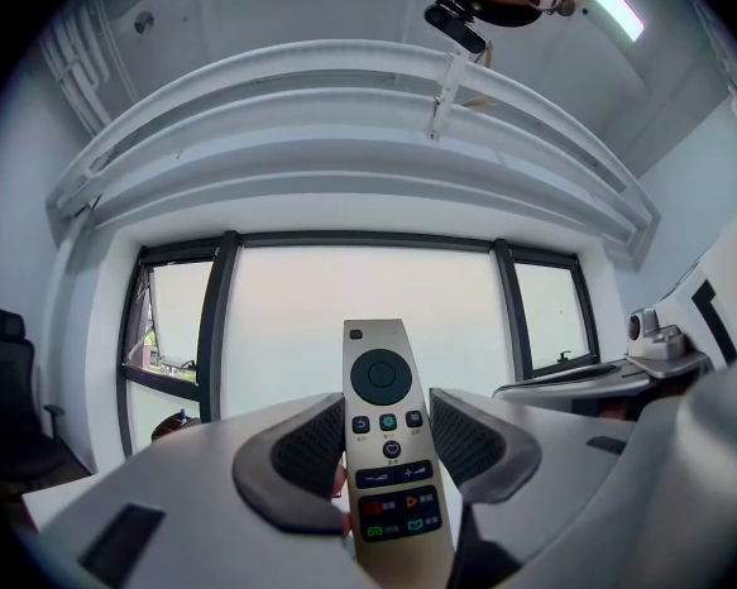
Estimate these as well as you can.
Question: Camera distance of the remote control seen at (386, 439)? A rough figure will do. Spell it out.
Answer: eight centimetres

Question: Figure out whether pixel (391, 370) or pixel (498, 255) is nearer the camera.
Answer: pixel (391, 370)

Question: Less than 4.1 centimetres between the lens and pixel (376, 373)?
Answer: no

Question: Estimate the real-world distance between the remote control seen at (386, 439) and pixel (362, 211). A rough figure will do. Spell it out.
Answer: ninety-four centimetres

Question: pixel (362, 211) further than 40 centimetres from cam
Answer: yes

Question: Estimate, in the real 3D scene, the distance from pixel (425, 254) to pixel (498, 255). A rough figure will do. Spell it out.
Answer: forty-nine centimetres

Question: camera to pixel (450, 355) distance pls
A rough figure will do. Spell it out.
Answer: ninety-two centimetres

